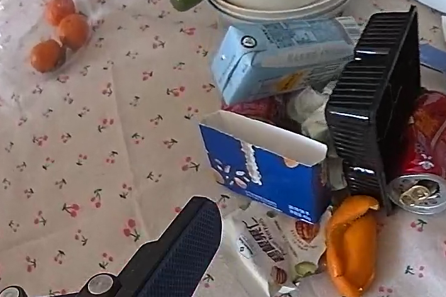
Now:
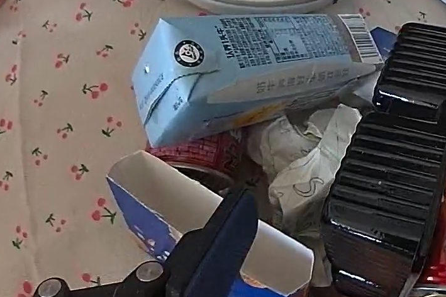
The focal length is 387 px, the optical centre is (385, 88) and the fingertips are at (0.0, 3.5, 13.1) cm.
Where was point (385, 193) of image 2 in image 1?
[354, 96]
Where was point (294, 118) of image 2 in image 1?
[316, 87]
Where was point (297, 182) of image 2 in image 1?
[317, 119]
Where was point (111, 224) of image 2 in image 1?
[196, 171]
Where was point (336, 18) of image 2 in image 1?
[334, 20]
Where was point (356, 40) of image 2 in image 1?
[349, 32]
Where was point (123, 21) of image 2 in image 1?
[190, 45]
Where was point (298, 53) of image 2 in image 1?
[311, 40]
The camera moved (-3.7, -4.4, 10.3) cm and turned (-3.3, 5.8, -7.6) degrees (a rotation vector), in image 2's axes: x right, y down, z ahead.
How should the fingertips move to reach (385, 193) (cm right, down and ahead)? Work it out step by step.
Match in image 1: (354, 96)
Lens distortion: small
Without the rotation = (354, 96) rotated by (3.3, -5.8, 7.6) degrees = (315, 67)
Parallax in y = 67 - 193 = -126 px
Pixels from centre = 67 - 88 = -21 px
Depth = (focal length * move down - pixels from centre * move ahead) / parallax = (387 * (-4.4) - (-21) * 10.3) / (-126) = (-1702.8 - (-216.3)) / (-126) = -1486.5 / (-126) = 11.8 cm
Right of the camera = (x - centre x) * depth / focal length = (385 - 385) * 11.8 / 387 = 0.0 cm
Down from the camera = (y - centre y) * depth / focal length = (193 - 88) * 11.8 / 387 = 3.2 cm
From the fingertips = (right, down, depth) - fingertips = (0.0, 3.2, 11.8) - (0.0, 3.5, 13.1) = (0.0, -0.3, -1.3) cm
Between the fingers? yes
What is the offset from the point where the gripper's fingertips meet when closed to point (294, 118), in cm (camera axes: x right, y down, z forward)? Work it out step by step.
Match in image 1: (316, 87)
Lens distortion: small
Without the rotation = (316, 87) rotated by (3.3, -5.8, 7.6) degrees = (277, 52)
Parallax in y = 52 - 118 = -66 px
Pixels from centre = 52 - 88 = -36 px
Depth = (focal length * move down - pixels from centre * move ahead) / parallax = (387 * (-4.4) - (-36) * 10.3) / (-66) = (-1702.8 - (-370.8)) / (-66) = -1332 / (-66) = 20.2 cm
Right of the camera = (x - centre x) * depth / focal length = (294 - 385) * 20.2 / 387 = -4.7 cm
Down from the camera = (y - centre y) * depth / focal length = (118 - 88) * 20.2 / 387 = 1.6 cm
From the fingertips = (right, down, depth) - fingertips = (-4.7, 1.6, 20.2) - (0.0, 3.5, 13.1) = (-4.7, -1.9, 7.1) cm
Between the fingers? no
